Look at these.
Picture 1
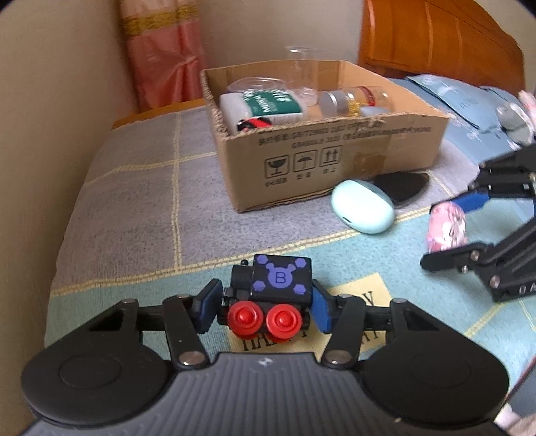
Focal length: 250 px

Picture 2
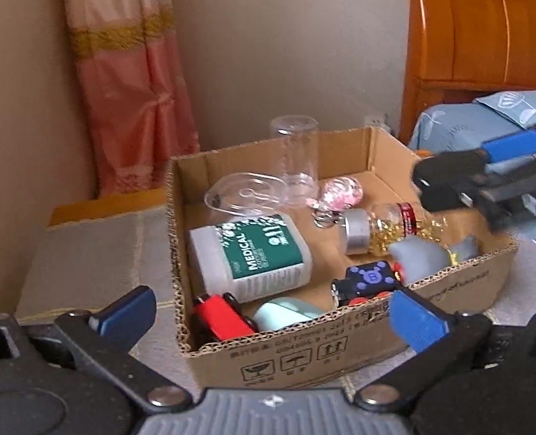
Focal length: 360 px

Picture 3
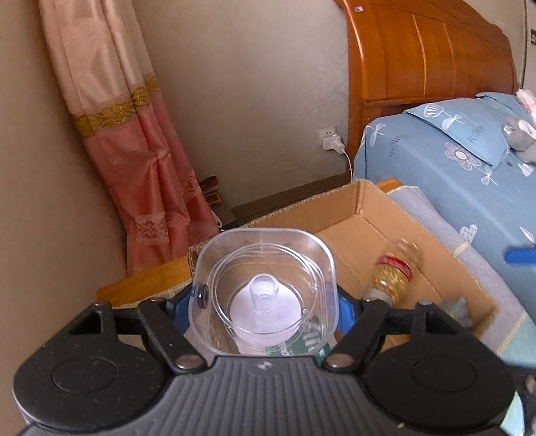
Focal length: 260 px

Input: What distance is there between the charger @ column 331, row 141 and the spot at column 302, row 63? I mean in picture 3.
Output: 37.5 centimetres.
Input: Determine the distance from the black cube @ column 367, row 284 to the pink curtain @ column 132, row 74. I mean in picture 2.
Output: 61.6 centimetres.
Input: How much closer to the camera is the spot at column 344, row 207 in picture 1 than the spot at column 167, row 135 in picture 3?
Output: 42.8 centimetres.
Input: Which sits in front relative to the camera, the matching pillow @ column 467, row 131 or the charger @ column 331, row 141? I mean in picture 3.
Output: The matching pillow.
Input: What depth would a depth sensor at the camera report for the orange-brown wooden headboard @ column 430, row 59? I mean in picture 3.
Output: 79.9 centimetres.
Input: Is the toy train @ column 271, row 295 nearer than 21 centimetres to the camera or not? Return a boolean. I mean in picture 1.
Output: True
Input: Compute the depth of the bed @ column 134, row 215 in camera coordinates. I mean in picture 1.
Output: 22.0 centimetres.
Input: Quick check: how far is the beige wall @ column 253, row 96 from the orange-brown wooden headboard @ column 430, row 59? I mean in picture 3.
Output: 80.9 centimetres.
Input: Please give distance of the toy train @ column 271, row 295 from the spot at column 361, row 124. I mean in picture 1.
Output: 15.3 centimetres.
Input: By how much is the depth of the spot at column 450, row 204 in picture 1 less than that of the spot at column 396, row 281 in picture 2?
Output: 10.0 centimetres.
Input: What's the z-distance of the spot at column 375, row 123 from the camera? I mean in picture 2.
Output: 120.1 centimetres.
